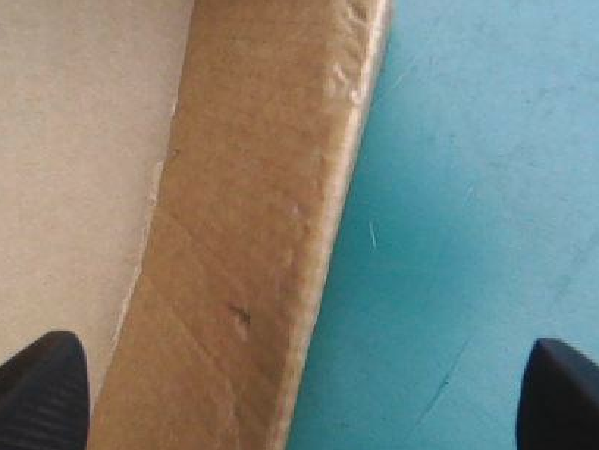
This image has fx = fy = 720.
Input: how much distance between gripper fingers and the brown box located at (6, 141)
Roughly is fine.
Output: Roughly 17 cm
